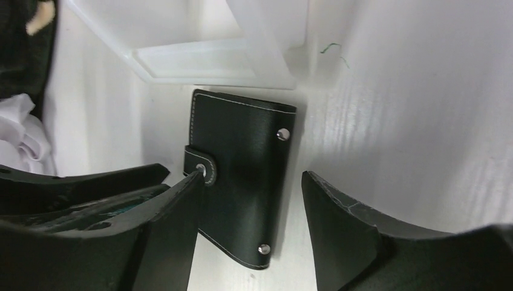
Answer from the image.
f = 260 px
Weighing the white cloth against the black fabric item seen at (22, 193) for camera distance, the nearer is the black fabric item.
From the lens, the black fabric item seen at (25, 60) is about 37 centimeters away.
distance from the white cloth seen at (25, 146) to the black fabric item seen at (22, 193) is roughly 30 centimeters
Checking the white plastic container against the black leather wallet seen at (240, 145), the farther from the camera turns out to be the black leather wallet.
